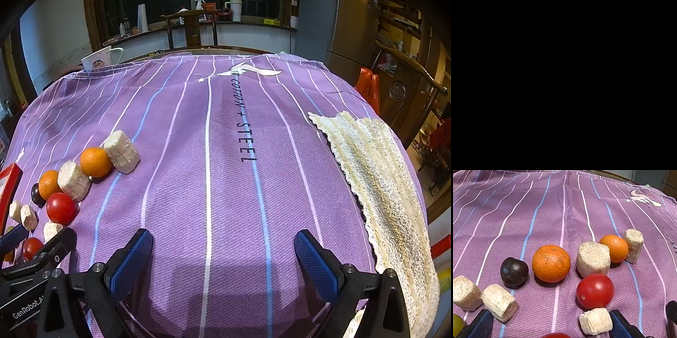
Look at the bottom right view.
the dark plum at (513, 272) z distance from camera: 5 inches
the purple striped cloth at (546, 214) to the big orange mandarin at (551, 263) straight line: 5 inches
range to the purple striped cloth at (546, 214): 8 inches
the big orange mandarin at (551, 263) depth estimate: 4 inches
